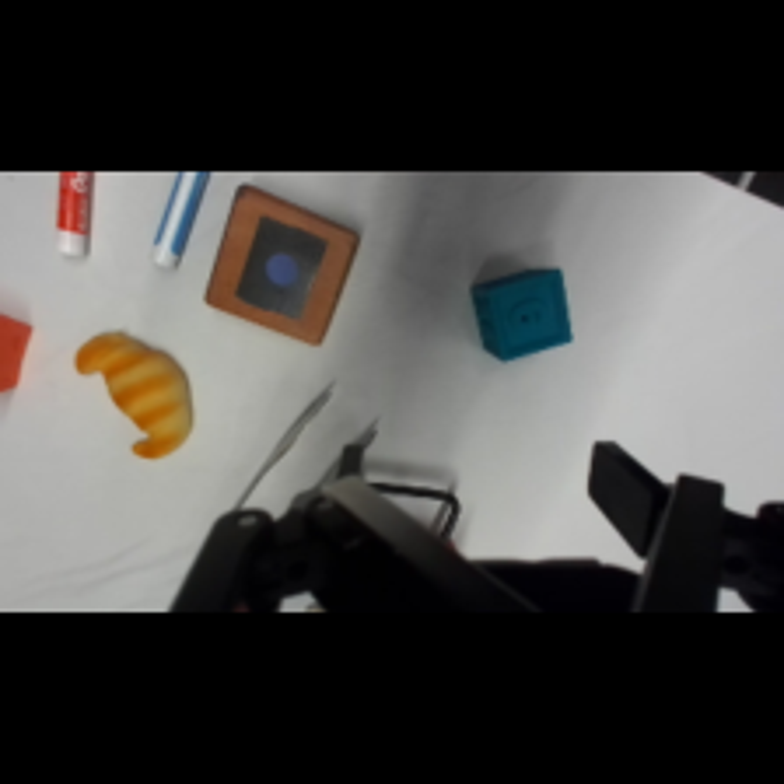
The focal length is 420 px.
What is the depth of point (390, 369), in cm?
37.1
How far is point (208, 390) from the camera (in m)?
0.364
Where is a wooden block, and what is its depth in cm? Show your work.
Location: (285, 267)
Endpoints: (222, 243), (340, 287)
Size in the image = sqrt((340 - 222)^2 + (287 - 243)^2) = 126 px
Actual size: about 8.8 cm
Depth = focal length * actual size / size in the image = 420 * 8.8 / 126 = 29.3 cm
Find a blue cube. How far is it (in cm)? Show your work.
Location: (523, 313)
Endpoints: (515, 274), (531, 350)
Size in the image = sqrt((531 - 515)^2 + (350 - 274)^2) = 78 px
Actual size: about 5.8 cm
Depth = focal length * actual size / size in the image = 420 * 5.8 / 78 = 31.2 cm
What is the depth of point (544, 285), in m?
0.312
